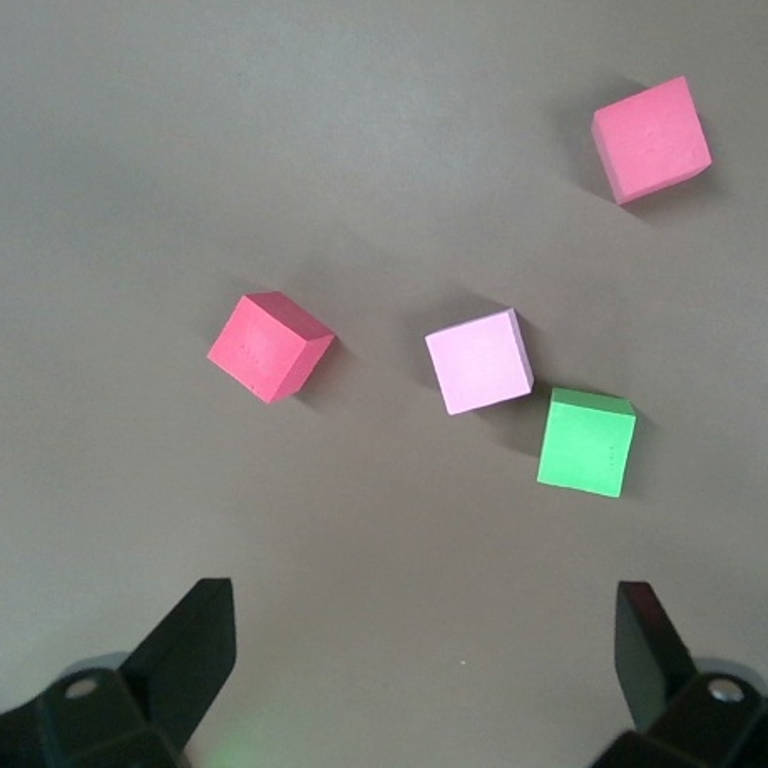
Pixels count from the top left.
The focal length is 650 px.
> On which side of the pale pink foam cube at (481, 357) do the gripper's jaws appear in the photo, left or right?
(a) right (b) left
b
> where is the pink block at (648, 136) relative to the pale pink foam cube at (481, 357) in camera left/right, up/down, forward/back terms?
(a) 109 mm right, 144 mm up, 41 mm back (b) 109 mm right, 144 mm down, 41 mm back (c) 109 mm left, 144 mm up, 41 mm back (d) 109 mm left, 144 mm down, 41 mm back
a
